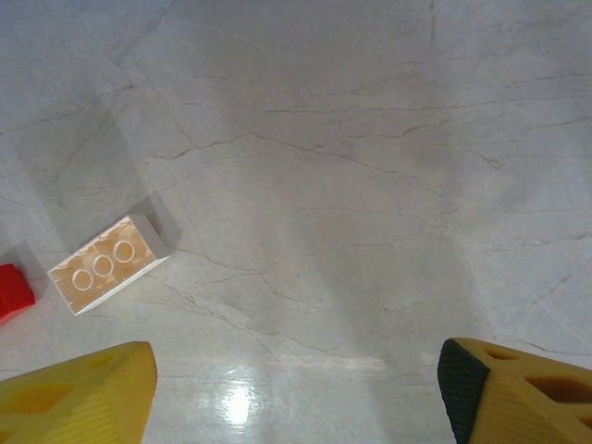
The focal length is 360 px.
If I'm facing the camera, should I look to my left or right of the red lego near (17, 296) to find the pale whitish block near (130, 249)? left
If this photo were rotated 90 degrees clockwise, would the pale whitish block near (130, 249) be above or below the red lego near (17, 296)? below
